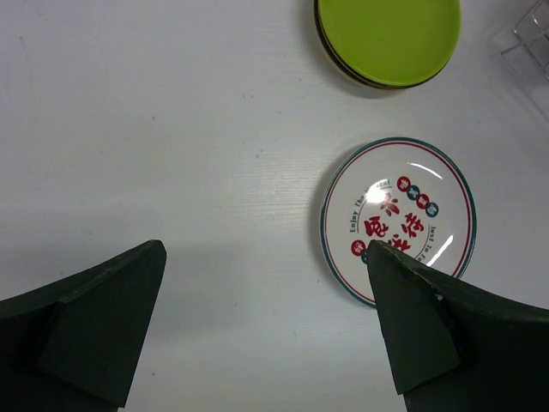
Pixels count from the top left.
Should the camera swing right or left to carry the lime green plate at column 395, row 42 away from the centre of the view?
left

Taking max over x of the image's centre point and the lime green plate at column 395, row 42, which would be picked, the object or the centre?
the object

